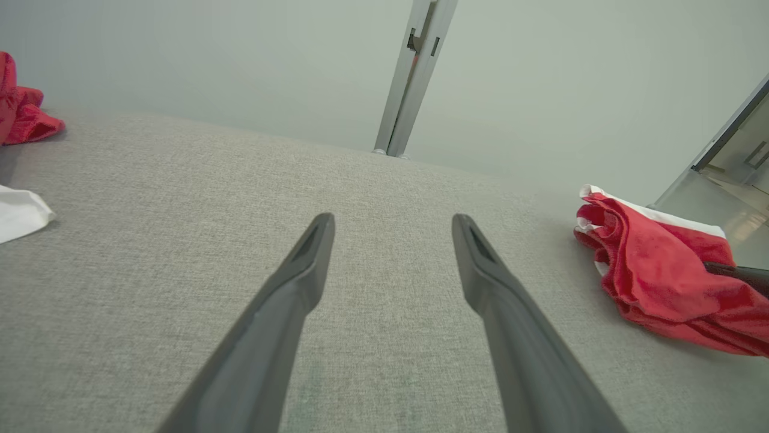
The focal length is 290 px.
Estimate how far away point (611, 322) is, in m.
0.24
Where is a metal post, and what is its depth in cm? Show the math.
Pixel: (411, 77)
Edge pixels: (395, 70), (429, 80)
Apparent size = √((429 - 395)² + (80 - 70)²) = 35 px
Real size ≈ 7.7 cm
Distance = focal length × real size / apparent size = 290 × 7.7 / 35 = 63.8 cm
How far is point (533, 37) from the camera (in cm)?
60.1
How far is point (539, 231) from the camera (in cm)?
32.2
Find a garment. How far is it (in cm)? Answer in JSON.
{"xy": [655, 273], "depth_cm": 23.8}
